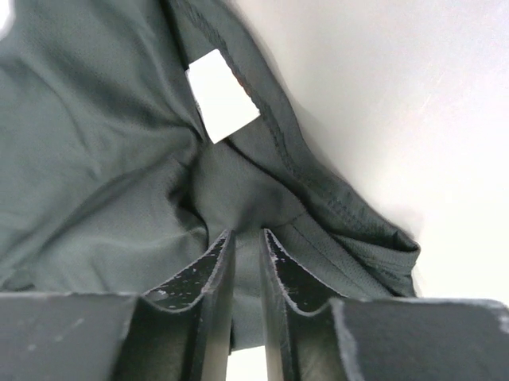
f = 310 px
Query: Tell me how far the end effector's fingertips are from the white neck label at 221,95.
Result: 6.5 cm
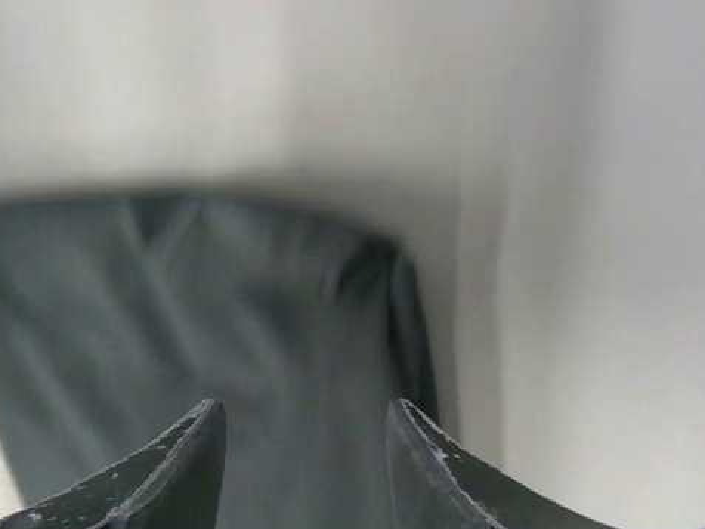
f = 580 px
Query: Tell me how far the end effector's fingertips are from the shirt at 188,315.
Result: 11.2 cm
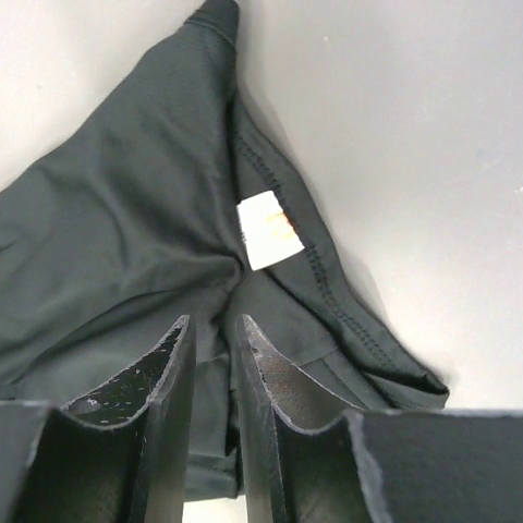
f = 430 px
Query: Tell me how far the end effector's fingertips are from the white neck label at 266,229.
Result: 5.9 cm
